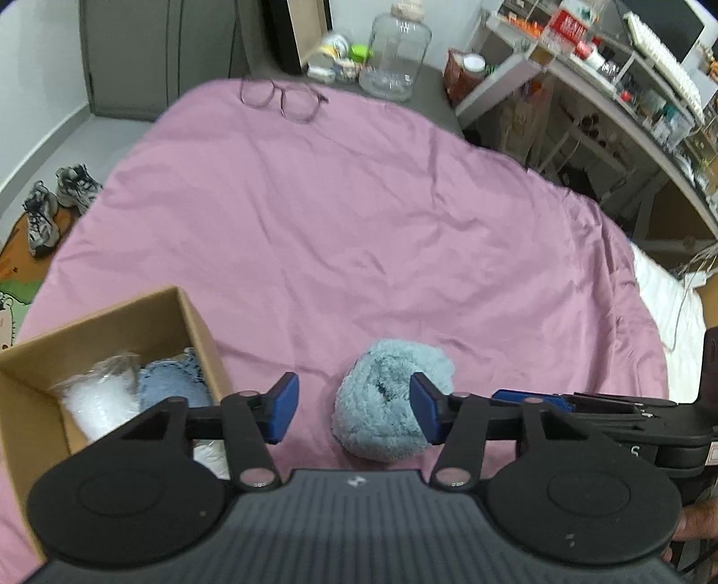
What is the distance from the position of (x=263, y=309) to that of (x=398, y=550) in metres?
0.258

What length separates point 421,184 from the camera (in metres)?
0.421

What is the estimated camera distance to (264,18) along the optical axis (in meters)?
0.470

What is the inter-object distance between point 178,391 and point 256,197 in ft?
0.713

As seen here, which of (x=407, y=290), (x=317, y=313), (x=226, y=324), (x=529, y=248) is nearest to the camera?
(x=226, y=324)

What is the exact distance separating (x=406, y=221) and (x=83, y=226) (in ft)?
1.214

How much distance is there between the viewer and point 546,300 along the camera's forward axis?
1.224 feet

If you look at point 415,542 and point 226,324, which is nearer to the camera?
point 415,542

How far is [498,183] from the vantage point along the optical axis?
1.533 feet

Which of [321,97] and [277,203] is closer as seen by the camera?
[277,203]

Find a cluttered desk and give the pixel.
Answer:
[628,90]

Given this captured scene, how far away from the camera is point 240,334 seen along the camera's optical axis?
0.871 ft

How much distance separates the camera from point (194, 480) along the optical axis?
0.051m

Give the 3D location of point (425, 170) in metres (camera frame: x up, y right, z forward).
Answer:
(0.182, 0.098, 0.439)

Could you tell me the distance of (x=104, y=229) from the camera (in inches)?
10.61

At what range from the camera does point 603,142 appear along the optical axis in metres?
0.731

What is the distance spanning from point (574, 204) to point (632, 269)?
7.34 inches

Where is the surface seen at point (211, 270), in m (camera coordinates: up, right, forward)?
(0.026, -0.132, 0.285)
